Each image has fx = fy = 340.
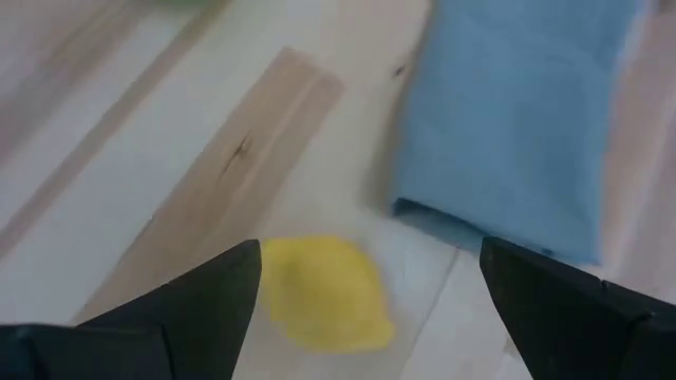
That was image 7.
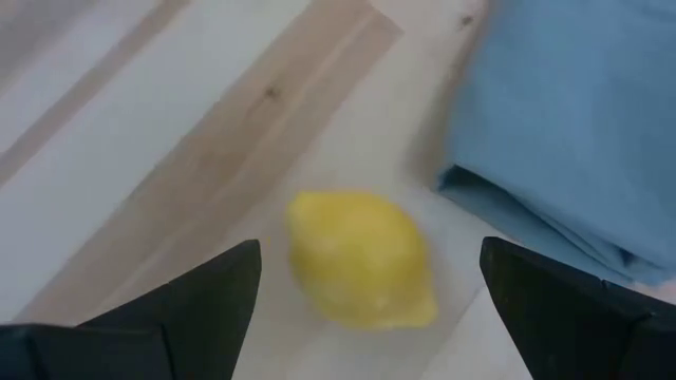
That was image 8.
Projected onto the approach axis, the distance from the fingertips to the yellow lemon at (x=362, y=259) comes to 8 mm.
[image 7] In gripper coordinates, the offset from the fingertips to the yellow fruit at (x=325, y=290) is 17 mm left, 37 mm down and 28 mm forward.
